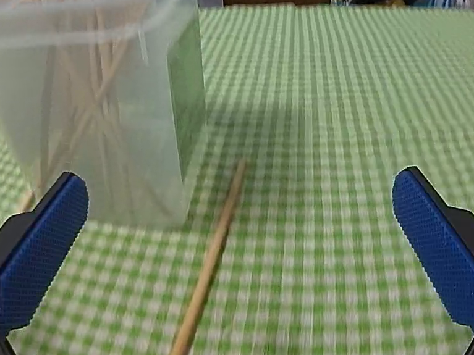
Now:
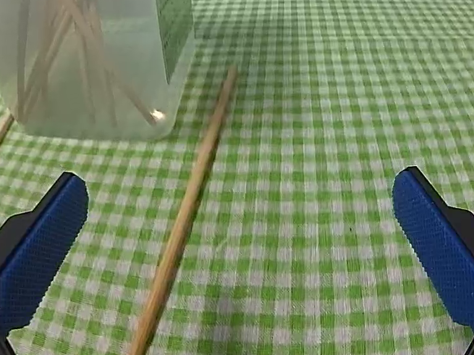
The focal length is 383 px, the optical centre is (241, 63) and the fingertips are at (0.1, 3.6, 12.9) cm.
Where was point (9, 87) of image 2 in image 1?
[32, 169]
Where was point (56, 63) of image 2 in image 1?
[77, 155]
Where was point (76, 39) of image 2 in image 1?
[96, 135]
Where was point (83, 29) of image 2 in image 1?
[103, 127]
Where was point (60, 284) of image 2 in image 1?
out of view
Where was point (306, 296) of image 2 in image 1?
out of view
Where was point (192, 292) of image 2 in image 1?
out of view
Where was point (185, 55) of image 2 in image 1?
[198, 146]
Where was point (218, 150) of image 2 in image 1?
[228, 242]
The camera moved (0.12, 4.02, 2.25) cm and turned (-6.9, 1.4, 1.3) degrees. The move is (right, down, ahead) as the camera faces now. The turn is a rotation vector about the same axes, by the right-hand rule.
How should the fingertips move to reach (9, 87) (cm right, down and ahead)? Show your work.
Match in image 1: (32, 169)
Lens distortion: too large to triangulate
Depth by eye ≈ 23.0 cm
Right of the camera ≈ -16.1 cm
Down from the camera ≈ 1.7 cm
Offset = (right, down, depth) - fingertips = (-16.1, 1.7, 23.0) - (0.1, 3.6, 12.9) = (-16.2, -1.9, 10.1) cm
Between the fingers? no
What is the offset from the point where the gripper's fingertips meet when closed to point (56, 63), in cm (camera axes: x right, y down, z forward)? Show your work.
Match in image 1: (77, 155)
Lens distortion: too large to triangulate
Depth by eye ≈ 21.3 cm
Right of the camera ≈ -11.2 cm
Down from the camera ≈ 0.0 cm
Offset = (right, down, depth) - fingertips = (-11.2, 0.0, 21.3) - (0.1, 3.6, 12.9) = (-11.3, -3.6, 8.4) cm
Between the fingers? no
